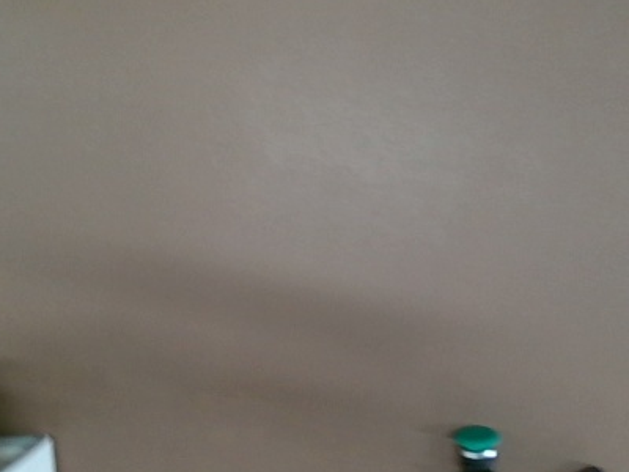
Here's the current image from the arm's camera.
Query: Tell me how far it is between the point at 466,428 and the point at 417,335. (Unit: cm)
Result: Looks like 10 cm.
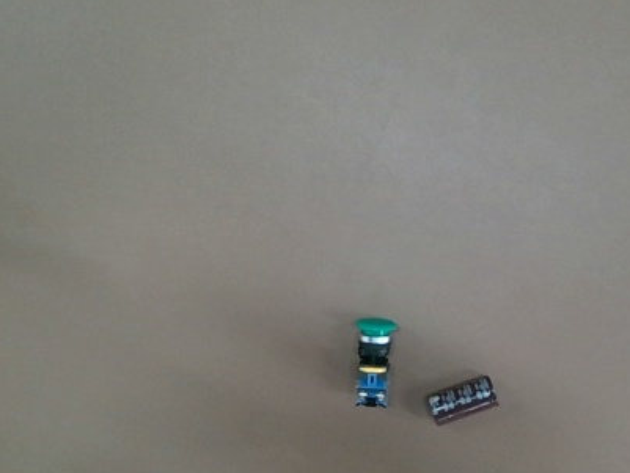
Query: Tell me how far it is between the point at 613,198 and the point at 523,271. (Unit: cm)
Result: Looks like 11 cm.
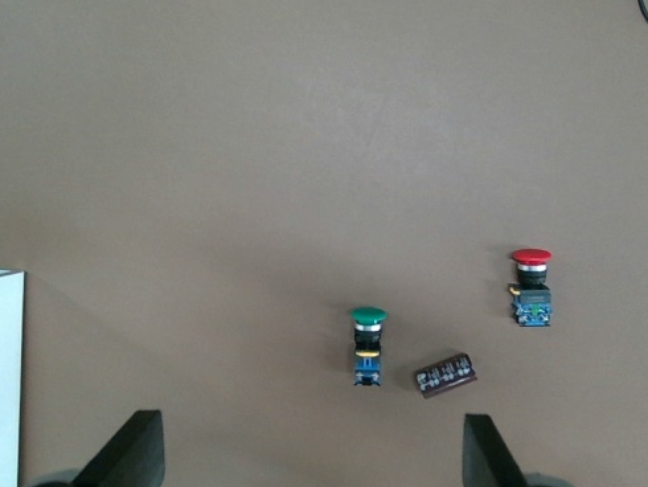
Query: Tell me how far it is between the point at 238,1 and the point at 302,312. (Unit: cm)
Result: Looks like 34 cm.
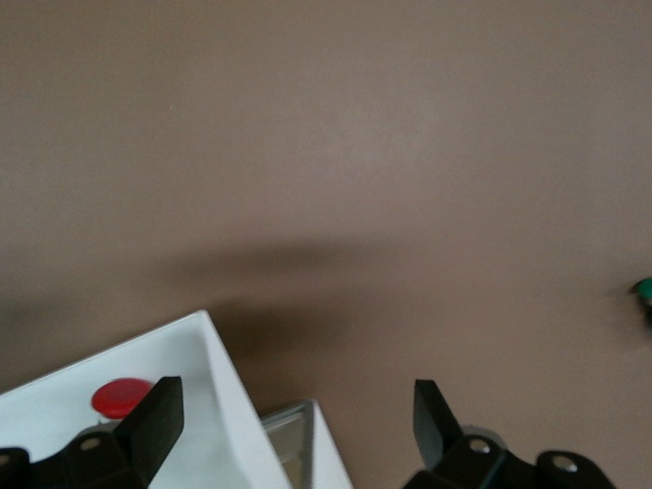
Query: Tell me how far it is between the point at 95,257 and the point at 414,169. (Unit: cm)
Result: Looks like 36 cm.
